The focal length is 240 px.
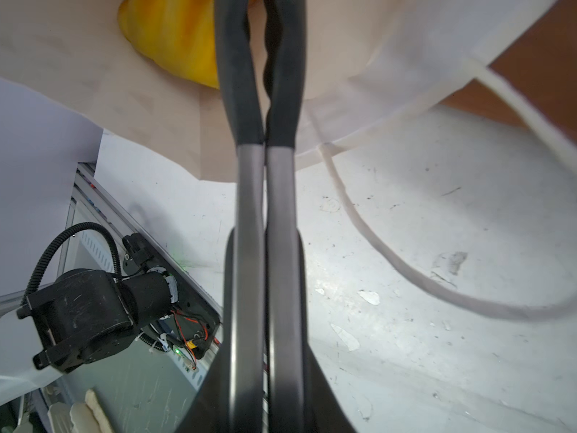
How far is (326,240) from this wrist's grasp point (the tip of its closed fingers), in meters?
0.157

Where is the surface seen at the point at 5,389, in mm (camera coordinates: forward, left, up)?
(178, 232, -133)

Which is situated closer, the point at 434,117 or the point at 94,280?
the point at 434,117

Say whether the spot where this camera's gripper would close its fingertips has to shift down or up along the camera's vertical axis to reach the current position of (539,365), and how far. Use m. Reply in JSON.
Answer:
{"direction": "down", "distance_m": 0.047}

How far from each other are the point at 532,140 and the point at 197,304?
34.7cm

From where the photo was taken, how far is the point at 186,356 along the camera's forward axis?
32.6 centimetres

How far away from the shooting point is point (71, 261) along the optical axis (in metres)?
0.468

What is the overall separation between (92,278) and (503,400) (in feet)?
1.203

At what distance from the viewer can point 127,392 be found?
0.411 metres

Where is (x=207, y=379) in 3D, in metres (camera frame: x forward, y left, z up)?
(0.066, 0.023, -0.042)

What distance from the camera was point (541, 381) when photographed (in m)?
0.190

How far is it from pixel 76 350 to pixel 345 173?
29.1cm

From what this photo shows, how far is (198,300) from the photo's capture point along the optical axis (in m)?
0.312

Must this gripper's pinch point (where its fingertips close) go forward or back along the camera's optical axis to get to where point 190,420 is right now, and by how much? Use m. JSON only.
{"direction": "back", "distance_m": 0.037}

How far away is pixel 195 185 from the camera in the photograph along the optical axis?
0.308 meters

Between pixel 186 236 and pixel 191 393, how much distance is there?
0.213 metres

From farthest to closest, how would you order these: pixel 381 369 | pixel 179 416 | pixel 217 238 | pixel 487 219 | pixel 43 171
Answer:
pixel 43 171 > pixel 179 416 > pixel 217 238 > pixel 381 369 > pixel 487 219

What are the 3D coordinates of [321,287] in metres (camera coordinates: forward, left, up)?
(0.248, -0.031, -0.065)

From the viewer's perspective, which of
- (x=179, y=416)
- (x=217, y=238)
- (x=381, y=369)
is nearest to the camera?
(x=381, y=369)

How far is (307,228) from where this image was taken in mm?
249

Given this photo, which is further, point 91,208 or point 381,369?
point 91,208

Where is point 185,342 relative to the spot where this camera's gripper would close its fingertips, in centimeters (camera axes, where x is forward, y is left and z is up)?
(21.5, 12.5, -10.6)

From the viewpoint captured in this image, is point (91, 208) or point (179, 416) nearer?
point (179, 416)

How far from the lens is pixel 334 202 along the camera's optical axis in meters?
0.237

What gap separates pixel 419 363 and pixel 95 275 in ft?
1.042

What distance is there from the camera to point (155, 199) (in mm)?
344
